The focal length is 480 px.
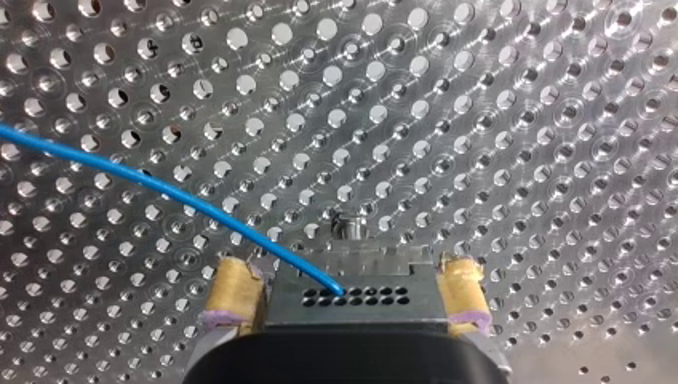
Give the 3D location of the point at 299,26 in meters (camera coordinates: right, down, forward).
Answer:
(-0.018, -0.078, 0.210)

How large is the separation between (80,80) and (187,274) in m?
0.111

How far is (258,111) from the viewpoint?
0.746 feet

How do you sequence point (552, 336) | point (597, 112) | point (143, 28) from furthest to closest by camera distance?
point (552, 336)
point (597, 112)
point (143, 28)

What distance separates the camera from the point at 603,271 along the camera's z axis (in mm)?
271

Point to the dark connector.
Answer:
(352,296)

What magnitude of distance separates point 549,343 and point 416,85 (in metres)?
0.182

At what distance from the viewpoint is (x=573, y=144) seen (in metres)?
0.238

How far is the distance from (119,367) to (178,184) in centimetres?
13.4

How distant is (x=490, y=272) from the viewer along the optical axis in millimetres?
272

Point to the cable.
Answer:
(160, 184)

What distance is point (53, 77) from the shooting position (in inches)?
8.61

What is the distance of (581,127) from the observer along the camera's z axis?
0.234 meters

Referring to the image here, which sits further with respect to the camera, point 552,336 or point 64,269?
point 552,336

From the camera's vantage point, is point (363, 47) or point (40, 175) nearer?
point (363, 47)

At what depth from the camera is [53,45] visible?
0.212 meters

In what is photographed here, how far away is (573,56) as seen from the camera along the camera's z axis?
0.219 meters

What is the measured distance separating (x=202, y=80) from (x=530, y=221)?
0.591 ft

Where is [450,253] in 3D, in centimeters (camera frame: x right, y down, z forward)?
(6.0, 2.6, 26.5)
